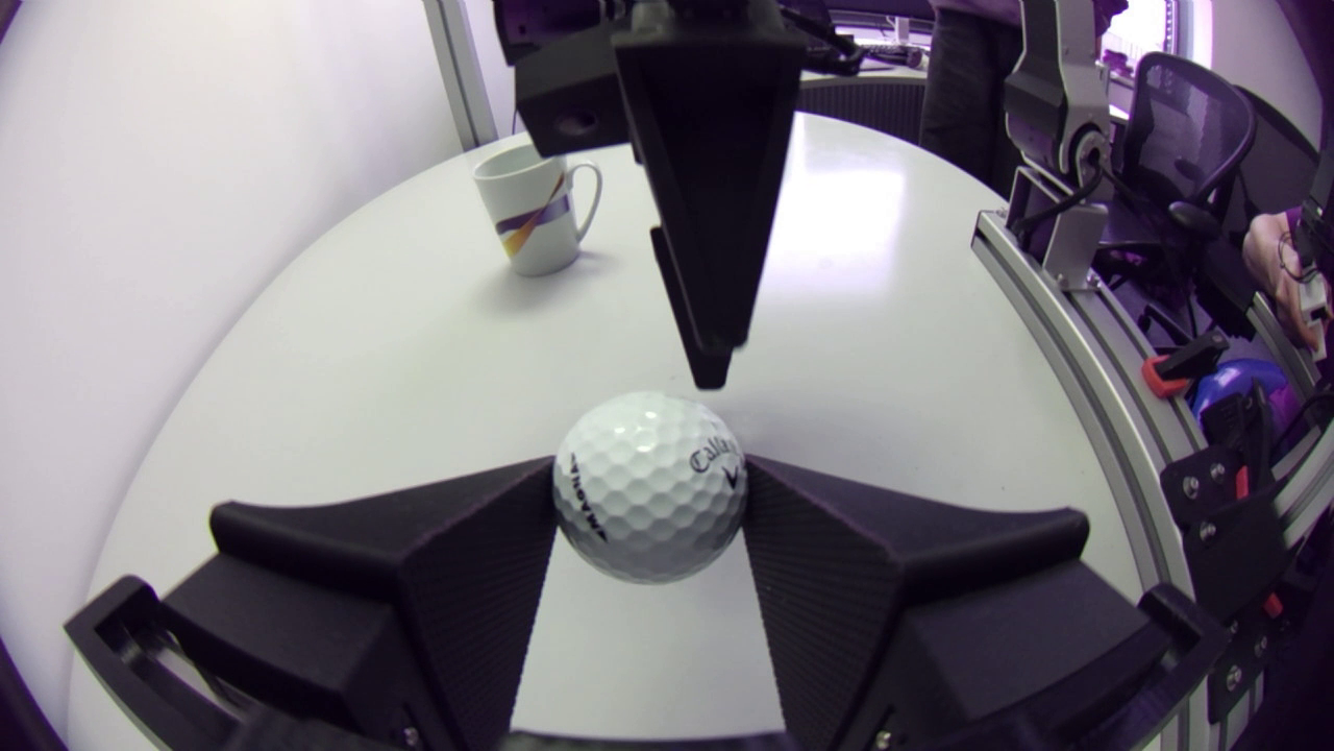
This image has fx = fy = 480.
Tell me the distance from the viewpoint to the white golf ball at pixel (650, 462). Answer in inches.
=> About 4 in.
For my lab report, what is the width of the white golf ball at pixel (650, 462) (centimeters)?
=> About 5 cm.
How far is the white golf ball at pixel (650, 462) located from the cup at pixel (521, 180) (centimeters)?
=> About 29 cm.
